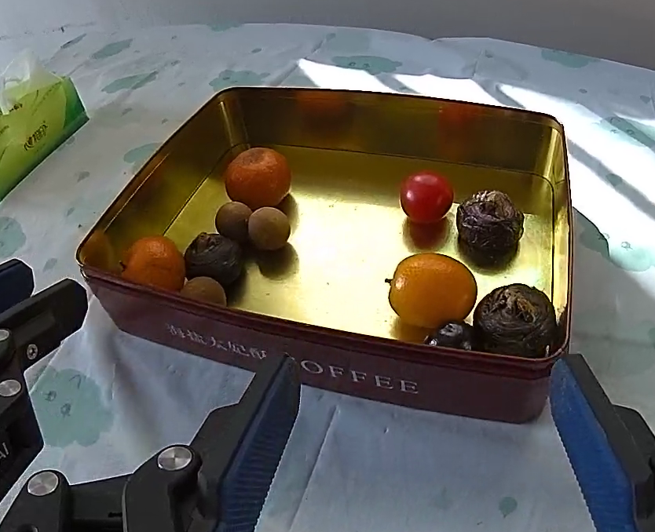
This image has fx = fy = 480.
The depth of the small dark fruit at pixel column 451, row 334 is 200 millimetres.
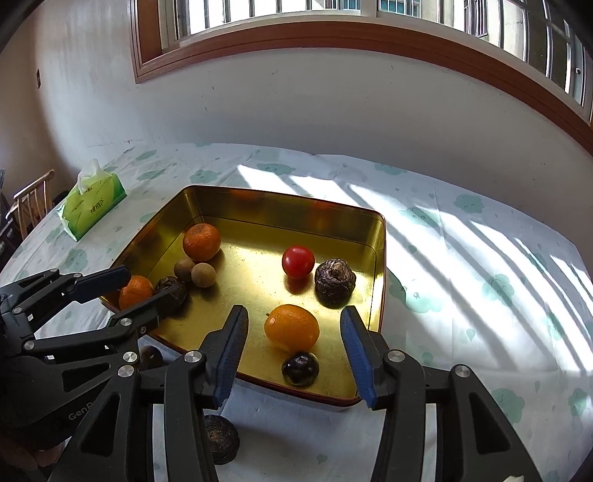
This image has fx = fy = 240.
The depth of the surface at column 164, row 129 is 692 millimetres.
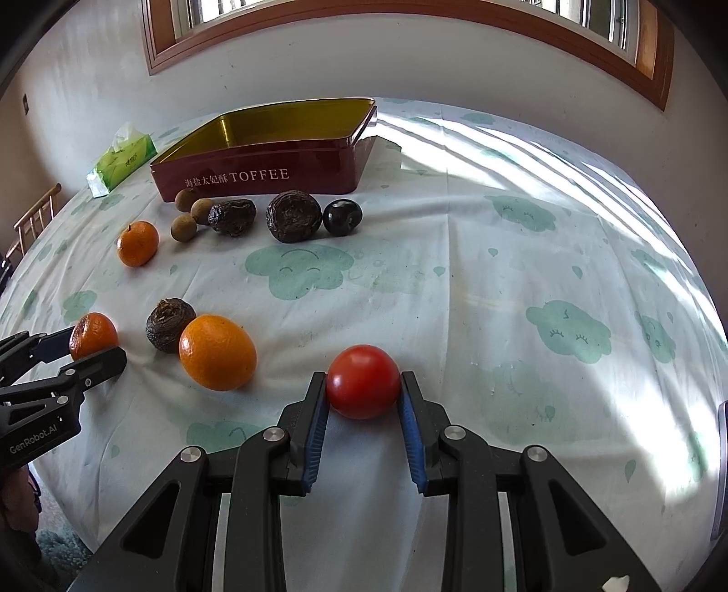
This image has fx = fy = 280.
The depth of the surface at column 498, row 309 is 152 millimetres.
